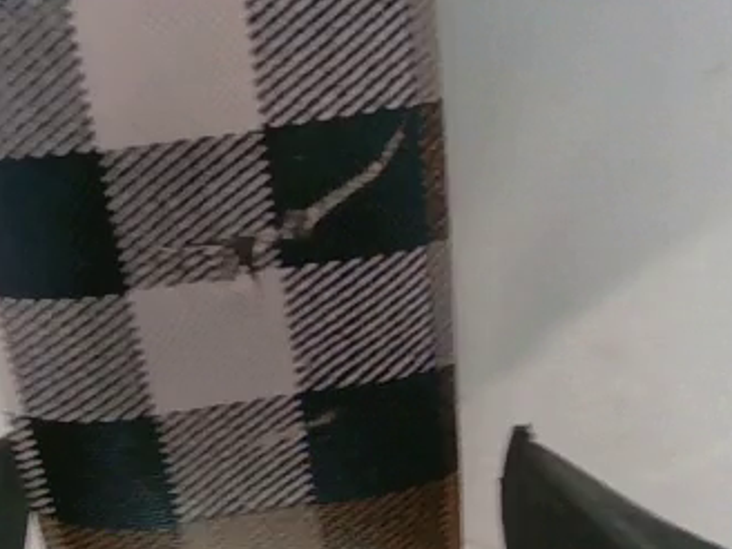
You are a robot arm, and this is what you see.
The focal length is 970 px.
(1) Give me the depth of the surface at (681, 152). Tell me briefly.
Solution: Depth: 6.0 in.
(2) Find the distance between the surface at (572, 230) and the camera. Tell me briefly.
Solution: About 6.1 in from the camera.
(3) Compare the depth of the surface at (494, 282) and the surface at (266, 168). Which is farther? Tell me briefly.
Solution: Looks like the surface at (494, 282).
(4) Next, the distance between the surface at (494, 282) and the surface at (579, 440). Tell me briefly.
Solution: Close to 1.3 in.
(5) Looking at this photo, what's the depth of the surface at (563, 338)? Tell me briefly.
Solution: It's about 6.3 in away.
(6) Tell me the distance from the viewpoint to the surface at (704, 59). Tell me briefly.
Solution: Its depth is about 5.8 in.
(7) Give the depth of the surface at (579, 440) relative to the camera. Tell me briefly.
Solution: Roughly 6.6 in from the viewpoint.
